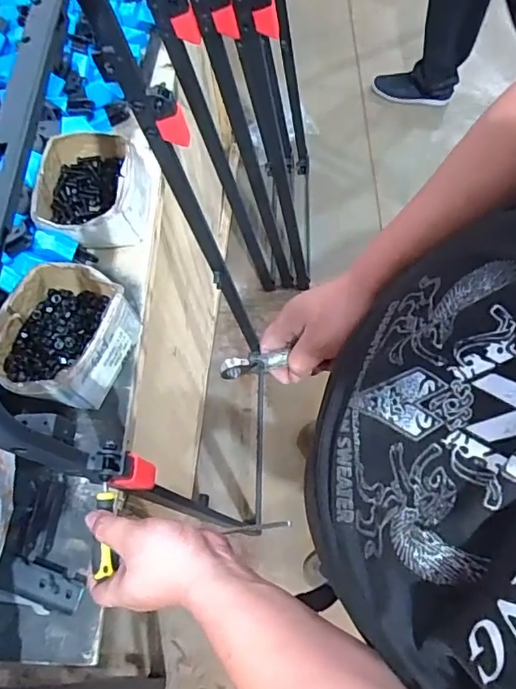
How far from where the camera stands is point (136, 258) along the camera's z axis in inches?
29.92

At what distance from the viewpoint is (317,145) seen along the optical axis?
1.895m

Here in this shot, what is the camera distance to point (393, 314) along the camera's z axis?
13.16 inches

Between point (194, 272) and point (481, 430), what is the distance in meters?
1.077

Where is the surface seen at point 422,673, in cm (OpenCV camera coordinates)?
(9.2, 18.2, 28.8)

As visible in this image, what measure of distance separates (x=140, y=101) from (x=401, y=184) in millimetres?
1298

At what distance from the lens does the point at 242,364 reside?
49.7 centimetres

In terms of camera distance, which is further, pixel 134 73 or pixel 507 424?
pixel 134 73

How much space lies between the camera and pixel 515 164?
0.358 m

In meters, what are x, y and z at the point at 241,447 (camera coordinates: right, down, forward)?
(-0.044, 0.273, 1.382)

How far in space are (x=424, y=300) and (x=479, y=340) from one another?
6.8 cm

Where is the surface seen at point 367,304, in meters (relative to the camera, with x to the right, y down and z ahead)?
(0.096, -0.035, 0.455)

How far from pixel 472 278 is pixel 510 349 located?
0.058m

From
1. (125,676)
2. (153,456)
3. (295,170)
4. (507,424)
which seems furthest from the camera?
(295,170)

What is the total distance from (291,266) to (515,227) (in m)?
1.250

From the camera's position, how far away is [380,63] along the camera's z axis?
2.230 m

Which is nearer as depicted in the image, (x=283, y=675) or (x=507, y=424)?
(x=507, y=424)

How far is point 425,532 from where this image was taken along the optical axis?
25.6 centimetres

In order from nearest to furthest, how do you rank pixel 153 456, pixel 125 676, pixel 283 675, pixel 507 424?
pixel 507 424, pixel 283 675, pixel 153 456, pixel 125 676

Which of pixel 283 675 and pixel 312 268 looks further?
pixel 312 268

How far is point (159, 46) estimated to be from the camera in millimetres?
1005

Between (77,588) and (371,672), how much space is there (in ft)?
1.177

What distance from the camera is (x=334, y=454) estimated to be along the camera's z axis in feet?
1.084
